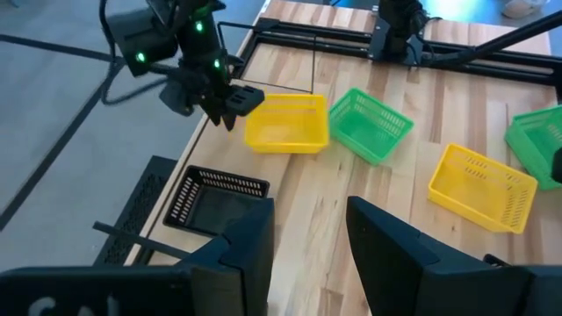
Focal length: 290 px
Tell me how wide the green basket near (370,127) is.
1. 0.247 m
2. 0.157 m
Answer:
2
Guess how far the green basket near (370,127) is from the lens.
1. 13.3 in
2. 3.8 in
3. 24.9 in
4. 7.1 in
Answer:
3
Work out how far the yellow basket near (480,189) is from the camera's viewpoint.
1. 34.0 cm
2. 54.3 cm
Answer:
2
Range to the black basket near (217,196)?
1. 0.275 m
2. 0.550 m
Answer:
2
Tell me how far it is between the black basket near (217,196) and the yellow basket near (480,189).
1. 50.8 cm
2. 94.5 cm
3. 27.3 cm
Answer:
1
